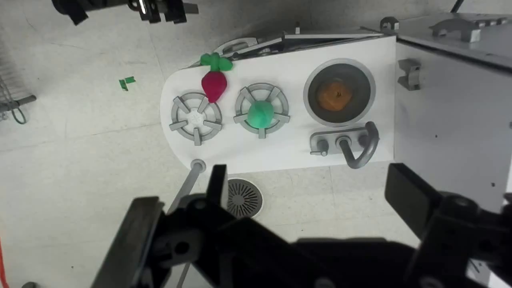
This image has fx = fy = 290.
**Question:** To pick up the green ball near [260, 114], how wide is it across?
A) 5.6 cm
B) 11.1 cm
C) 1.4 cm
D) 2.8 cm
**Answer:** A

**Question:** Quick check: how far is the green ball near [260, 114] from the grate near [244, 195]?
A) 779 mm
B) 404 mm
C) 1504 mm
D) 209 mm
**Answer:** A

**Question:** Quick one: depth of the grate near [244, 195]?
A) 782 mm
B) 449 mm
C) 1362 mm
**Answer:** C

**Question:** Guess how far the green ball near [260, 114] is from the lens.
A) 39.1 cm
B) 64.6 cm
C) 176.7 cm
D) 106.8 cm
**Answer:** B

